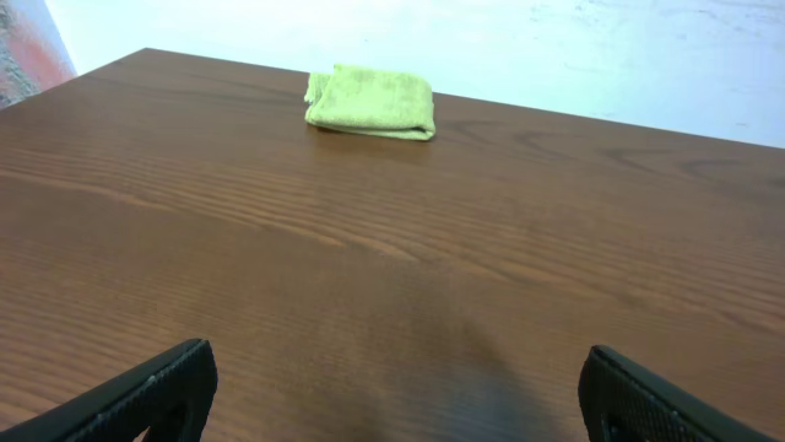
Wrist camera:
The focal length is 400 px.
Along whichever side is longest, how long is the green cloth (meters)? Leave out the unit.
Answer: 0.152
